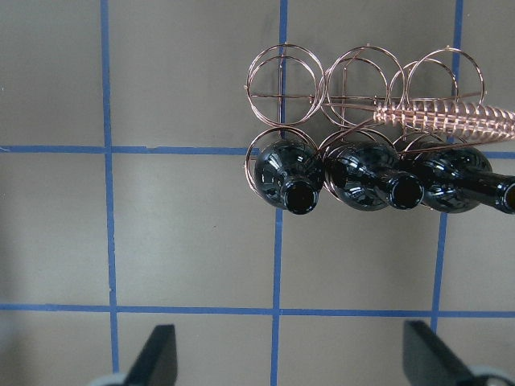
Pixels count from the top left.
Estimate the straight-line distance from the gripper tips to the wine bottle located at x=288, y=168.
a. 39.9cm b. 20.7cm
b. 20.7cm
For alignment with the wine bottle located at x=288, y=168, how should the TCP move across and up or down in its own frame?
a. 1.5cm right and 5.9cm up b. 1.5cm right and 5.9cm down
a. 1.5cm right and 5.9cm up
